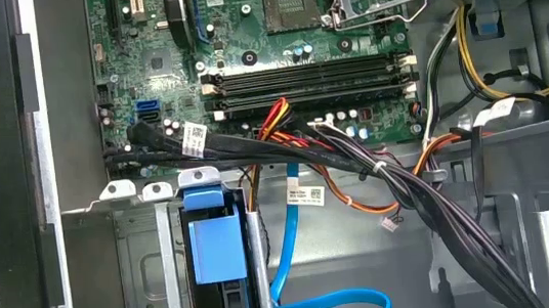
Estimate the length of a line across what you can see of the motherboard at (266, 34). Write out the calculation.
Real size: about 24.6 cm
Endpoints: (91, 38), (405, 32)
Apparent size = sqrt((405 - 91)^2 + (38 - 32)^2) = 314 px
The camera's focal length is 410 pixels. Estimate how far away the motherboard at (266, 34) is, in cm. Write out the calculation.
Depth = focal length * real size / apparent size = 410 * 24.6 / 314 = 32.1 cm
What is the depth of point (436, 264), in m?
0.265
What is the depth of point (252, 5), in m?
0.317
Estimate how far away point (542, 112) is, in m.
0.278
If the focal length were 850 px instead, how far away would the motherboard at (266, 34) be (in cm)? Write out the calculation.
Depth = focal length * real size / apparent size = 850 * 24.6 / 314 = 66.6 cm
